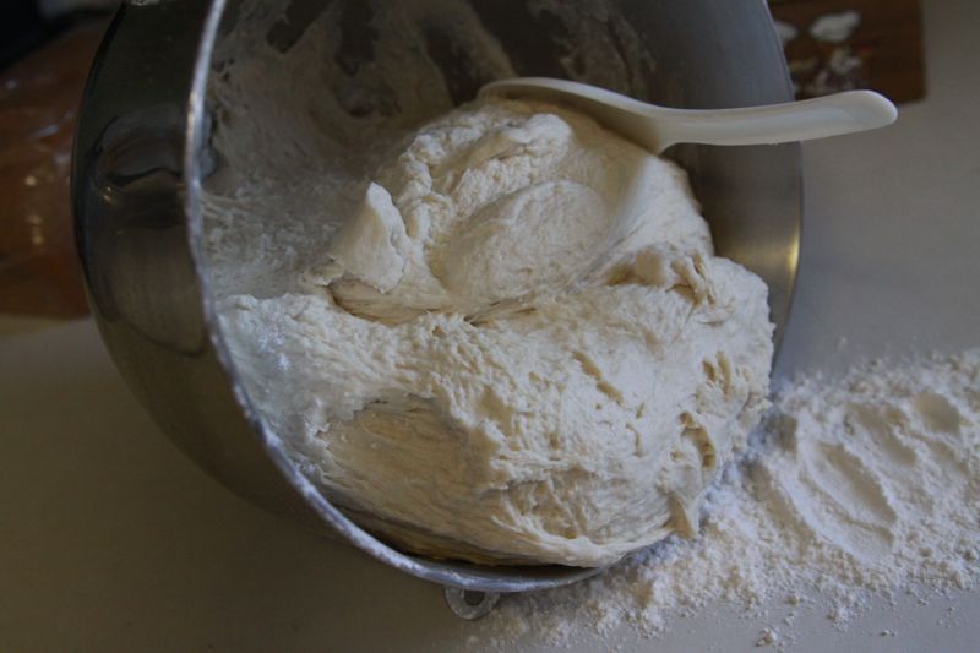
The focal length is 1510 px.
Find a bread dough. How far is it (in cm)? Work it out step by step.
Pixel: (515, 346)
Endpoints: (235, 360), (769, 331)
Span in the image = sqrt((769 - 235)^2 + (360 - 331)^2) = 535 px
Actual span ≈ 19.3 cm
Distance = focal length * actual span / span in the image = 1510 * 19.3 / 535 = 54.5 cm
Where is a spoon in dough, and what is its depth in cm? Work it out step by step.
Pixel: (707, 121)
Endpoints: (483, 96), (891, 121)
Span in the image = sqrt((891 - 483)^2 + (121 - 96)^2) = 409 px
Actual span ≈ 15.3 cm
Distance = focal length * actual span / span in the image = 1510 * 15.3 / 409 = 56.5 cm
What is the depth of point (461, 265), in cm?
56.5
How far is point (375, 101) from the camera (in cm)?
68.4
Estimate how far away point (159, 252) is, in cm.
46.6
